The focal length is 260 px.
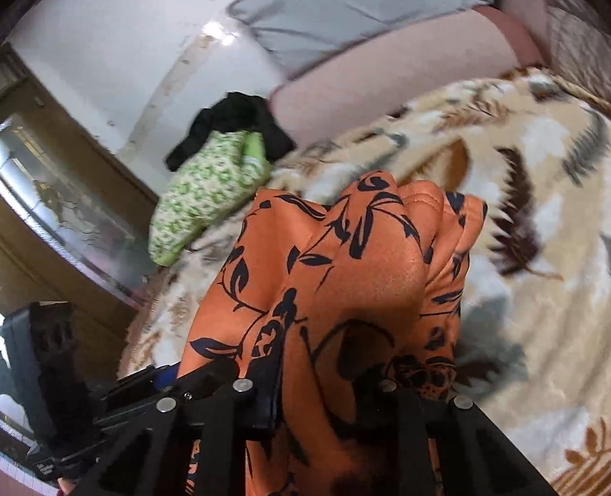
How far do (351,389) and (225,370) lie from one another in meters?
0.111

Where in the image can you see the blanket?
(556, 266)

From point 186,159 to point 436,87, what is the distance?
730 mm

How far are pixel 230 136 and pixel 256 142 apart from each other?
80mm

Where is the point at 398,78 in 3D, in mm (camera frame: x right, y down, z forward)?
(206, -389, 460)

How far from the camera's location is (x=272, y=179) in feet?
2.240

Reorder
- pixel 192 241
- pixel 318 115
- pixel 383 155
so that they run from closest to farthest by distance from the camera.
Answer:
pixel 383 155 → pixel 318 115 → pixel 192 241

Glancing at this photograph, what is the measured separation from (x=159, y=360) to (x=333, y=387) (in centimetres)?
55.2

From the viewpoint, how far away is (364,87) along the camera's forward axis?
505mm

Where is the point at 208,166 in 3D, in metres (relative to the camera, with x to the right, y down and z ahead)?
(-0.260, -0.224, 0.635)

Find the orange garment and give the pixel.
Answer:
[368, 266]

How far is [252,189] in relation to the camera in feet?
2.103

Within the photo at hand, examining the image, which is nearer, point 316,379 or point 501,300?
point 316,379

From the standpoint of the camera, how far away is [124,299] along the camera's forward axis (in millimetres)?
1012

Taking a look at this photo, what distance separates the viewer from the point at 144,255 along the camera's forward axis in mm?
1160

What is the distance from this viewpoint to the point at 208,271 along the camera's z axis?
0.588 m

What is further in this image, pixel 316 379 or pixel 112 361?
pixel 112 361

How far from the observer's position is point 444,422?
5.7 cm

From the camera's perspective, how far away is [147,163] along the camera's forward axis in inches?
47.04
